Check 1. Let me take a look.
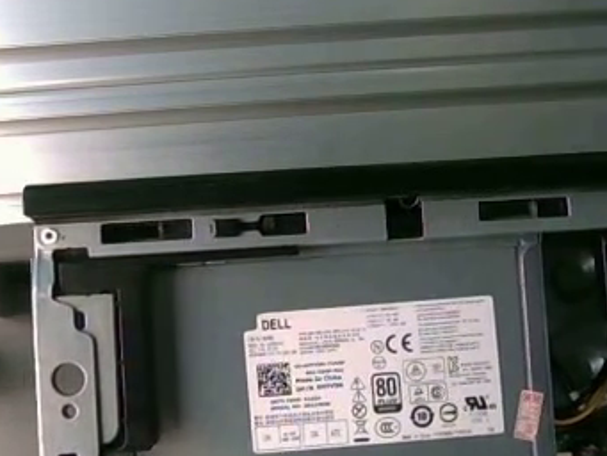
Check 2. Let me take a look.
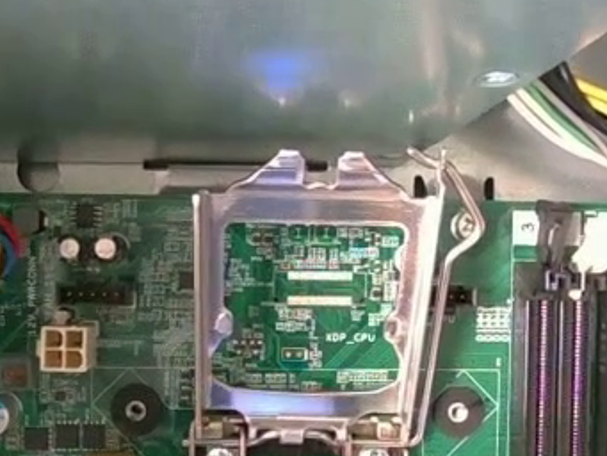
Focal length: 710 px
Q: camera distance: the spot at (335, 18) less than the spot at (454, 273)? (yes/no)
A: Yes.
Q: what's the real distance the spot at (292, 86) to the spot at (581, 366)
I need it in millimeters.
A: The actual distance between the spot at (292, 86) and the spot at (581, 366) is close to 103 mm.
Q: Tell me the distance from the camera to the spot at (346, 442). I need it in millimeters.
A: The camera sees the spot at (346, 442) at a depth of 155 mm.
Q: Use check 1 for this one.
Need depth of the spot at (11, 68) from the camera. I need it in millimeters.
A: The spot at (11, 68) has a depth from the camera of 378 mm.
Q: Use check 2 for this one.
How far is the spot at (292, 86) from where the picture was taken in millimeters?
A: The camera's distance to the spot at (292, 86) comes out to 104 mm.
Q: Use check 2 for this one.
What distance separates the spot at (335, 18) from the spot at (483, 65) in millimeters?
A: A straight line from the spot at (335, 18) to the spot at (483, 65) would be 26 mm long.
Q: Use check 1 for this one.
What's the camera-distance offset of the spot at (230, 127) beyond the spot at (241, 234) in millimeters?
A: The offset in depth of the spot at (230, 127) relative to the spot at (241, 234) is 177 mm.
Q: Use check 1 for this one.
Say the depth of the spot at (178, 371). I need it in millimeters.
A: The camera depth at the spot at (178, 371) is 208 mm.
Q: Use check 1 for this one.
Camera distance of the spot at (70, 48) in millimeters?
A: The camera's distance to the spot at (70, 48) comes out to 382 mm.
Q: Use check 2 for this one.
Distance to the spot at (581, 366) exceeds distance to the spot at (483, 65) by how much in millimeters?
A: Measured from the camera, the spot at (581, 366) sits behind the spot at (483, 65) by 70 mm.
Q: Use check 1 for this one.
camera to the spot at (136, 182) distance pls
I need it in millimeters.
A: Looking through the camera, the spot at (136, 182) is about 206 mm away.
